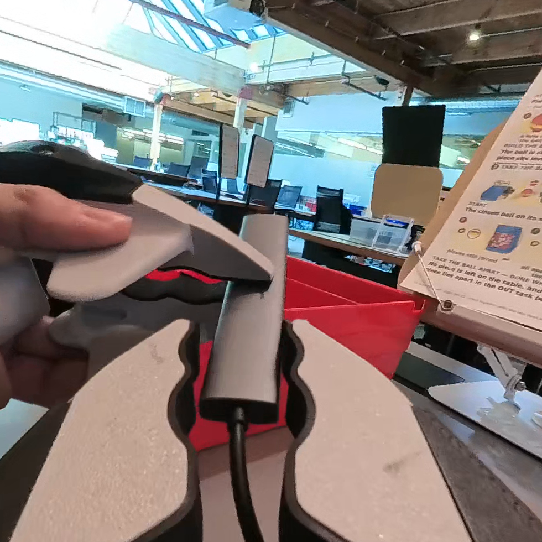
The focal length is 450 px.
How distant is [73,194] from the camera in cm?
16.0

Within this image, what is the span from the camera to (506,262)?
1.326ft

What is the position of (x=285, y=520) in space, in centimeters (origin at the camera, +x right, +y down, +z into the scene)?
(0.2, 4.2, 6.9)

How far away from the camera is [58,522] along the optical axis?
0.201 feet

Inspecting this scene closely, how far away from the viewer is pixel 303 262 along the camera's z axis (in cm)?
53.3

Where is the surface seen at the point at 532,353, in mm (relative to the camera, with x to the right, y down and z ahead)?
(202, 69, 355)

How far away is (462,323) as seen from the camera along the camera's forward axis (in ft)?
1.294

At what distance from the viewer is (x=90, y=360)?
16.0cm

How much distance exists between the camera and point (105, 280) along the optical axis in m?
0.132

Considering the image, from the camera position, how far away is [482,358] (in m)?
1.650

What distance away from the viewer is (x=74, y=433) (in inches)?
3.11
